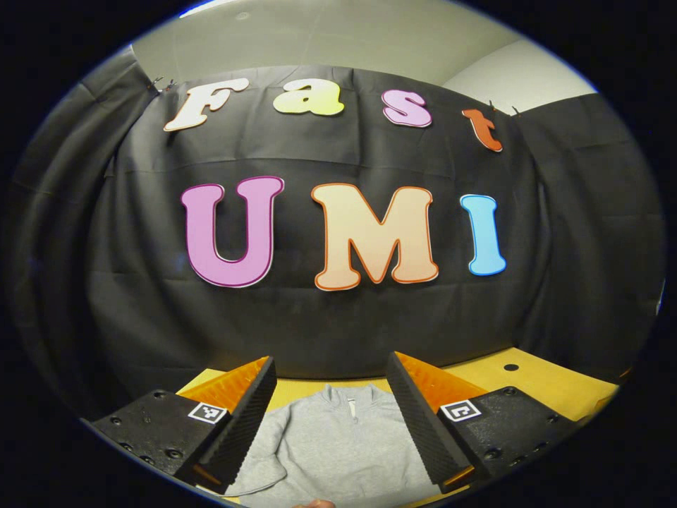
estimated depth of the spot at 180,156 - 54.5 cm
estimated depth of the spot at 270,255 - 52.0 cm
estimated depth of the spot at 333,227 - 57.5 cm
